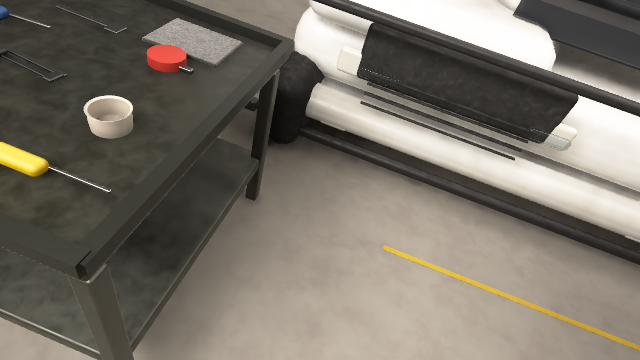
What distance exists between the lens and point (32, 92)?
1.034 meters

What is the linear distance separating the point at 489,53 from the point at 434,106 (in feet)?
1.352

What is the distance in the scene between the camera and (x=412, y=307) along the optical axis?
1.822 metres

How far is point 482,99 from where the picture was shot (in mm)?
1925

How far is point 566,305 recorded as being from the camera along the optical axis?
2.043 m

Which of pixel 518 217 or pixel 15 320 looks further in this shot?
pixel 518 217

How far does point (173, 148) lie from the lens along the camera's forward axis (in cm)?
100.6

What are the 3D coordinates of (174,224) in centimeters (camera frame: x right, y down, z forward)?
(-56.3, 17.2, 149.4)

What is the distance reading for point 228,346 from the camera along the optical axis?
151.1 cm

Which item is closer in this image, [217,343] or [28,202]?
[28,202]

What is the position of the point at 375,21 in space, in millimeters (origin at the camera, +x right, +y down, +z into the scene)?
(246, -702, 1711)

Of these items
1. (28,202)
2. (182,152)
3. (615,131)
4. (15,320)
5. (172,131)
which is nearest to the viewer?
(28,202)

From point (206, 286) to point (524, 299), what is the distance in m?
1.598

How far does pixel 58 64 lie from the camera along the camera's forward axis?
1143mm

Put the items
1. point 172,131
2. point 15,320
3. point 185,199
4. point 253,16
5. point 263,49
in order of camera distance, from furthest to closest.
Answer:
point 253,16 → point 185,199 → point 263,49 → point 15,320 → point 172,131

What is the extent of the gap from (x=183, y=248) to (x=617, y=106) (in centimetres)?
186.6

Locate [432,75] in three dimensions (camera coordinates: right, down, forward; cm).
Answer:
(56.0, -52.0, 192.3)

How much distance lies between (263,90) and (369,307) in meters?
1.074

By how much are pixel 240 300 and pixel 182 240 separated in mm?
394

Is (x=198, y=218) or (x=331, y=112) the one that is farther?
(x=331, y=112)

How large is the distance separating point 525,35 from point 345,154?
3.871 feet

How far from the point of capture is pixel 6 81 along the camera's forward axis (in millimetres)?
1041

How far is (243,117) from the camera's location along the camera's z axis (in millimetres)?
2550
